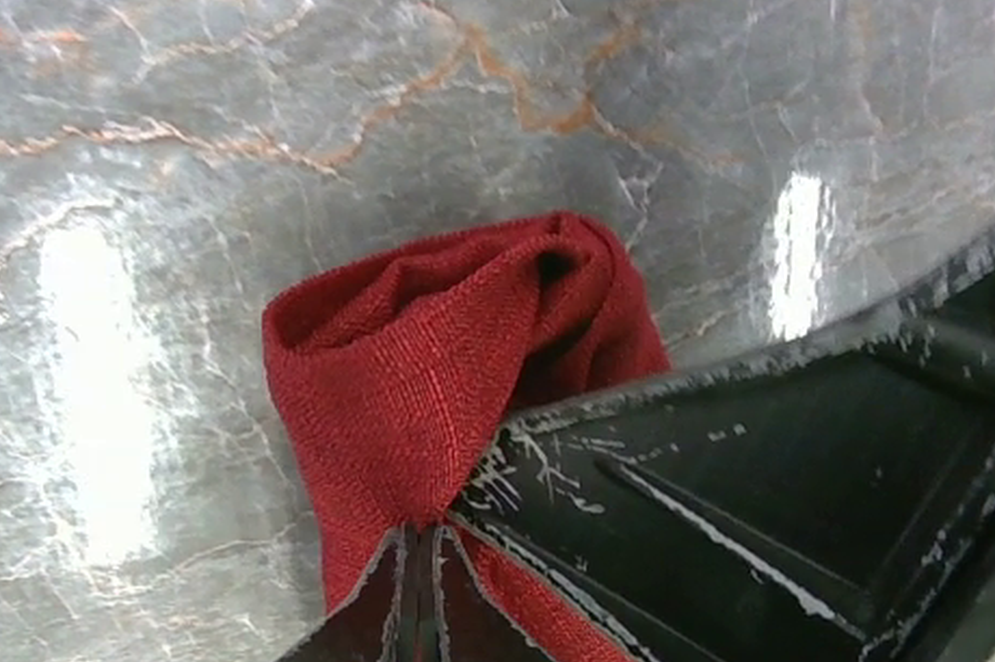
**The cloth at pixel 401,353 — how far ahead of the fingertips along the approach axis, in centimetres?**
1.8

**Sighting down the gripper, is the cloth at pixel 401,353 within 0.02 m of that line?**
No

